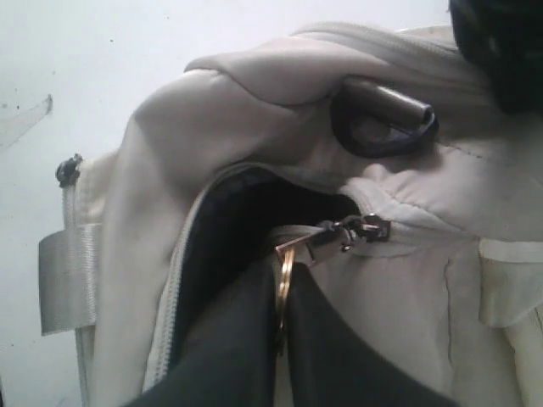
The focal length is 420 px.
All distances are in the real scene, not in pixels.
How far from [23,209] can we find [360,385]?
0.309m

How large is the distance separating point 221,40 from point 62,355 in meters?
0.264

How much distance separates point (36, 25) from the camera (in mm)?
340

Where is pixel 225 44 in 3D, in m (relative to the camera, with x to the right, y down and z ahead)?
(-0.038, -0.118, 0.350)

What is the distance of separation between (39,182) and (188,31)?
16.7cm

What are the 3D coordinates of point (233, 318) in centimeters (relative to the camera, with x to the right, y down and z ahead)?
(-0.8, 2.8, 8.8)

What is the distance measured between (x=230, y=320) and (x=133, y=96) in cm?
28.3

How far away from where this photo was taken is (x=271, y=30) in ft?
1.173

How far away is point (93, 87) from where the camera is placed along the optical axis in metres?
0.332

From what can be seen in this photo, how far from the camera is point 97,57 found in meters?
0.339

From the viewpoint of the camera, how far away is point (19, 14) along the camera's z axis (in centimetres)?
34.1

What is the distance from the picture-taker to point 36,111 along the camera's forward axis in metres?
0.324

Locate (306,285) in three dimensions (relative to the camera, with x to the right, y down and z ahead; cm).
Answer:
(0.9, 2.4, 10.1)

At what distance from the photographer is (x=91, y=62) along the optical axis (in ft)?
1.106

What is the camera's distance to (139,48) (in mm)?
344

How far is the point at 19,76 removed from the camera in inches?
12.92

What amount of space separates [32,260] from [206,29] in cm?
22.3
